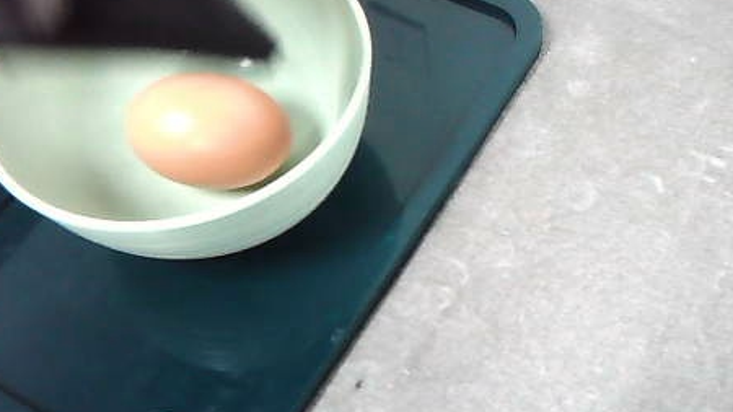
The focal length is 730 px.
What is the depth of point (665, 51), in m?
0.332
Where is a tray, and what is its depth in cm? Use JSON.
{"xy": [155, 378], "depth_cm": 26.4}
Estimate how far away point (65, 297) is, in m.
0.279
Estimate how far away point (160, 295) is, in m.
0.279
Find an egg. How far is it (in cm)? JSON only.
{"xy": [202, 129], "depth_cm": 26.0}
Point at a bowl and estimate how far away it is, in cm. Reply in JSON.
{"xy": [49, 105], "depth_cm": 26.5}
